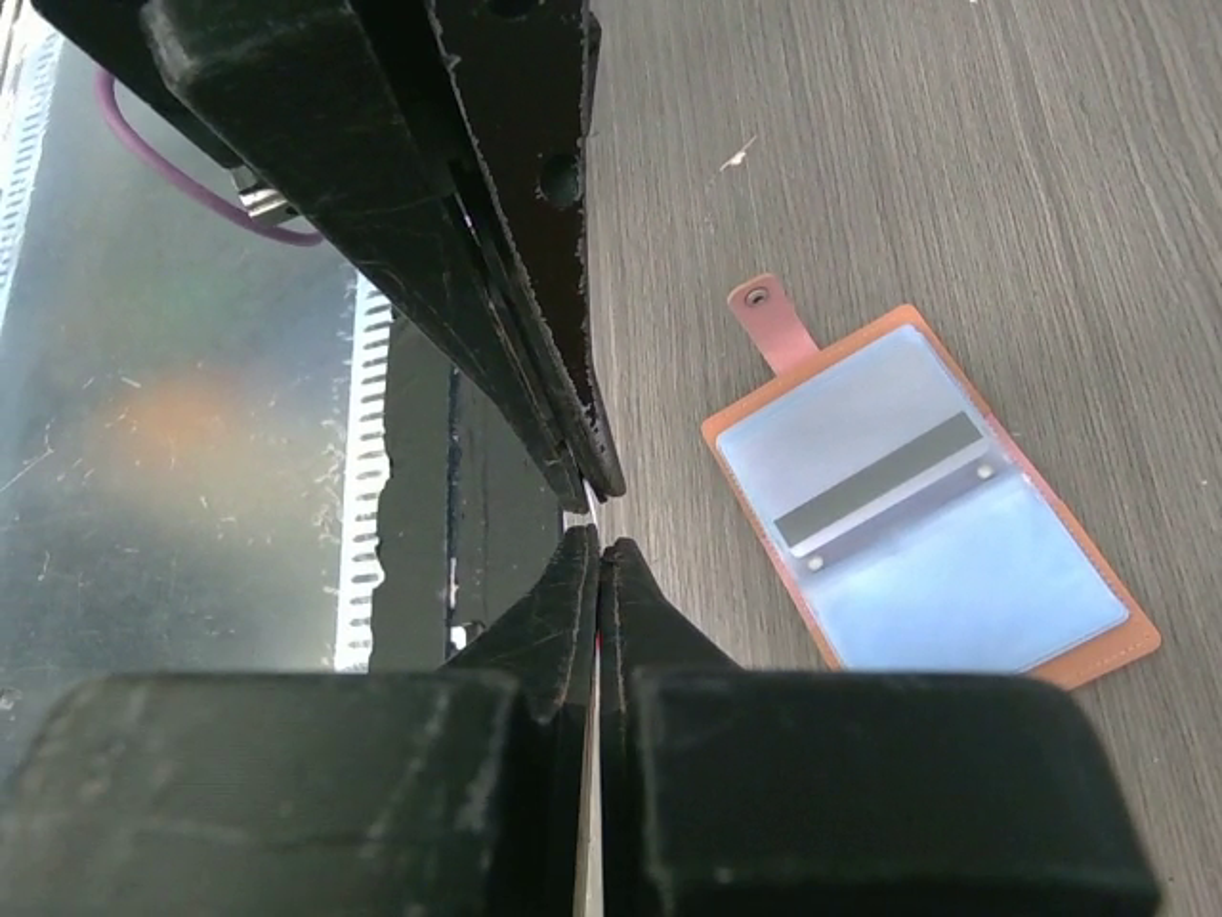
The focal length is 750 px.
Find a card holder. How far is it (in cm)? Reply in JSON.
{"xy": [927, 553], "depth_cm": 28.2}
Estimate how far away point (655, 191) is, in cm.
38.0
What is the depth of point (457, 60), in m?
0.09
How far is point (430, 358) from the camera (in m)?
0.40
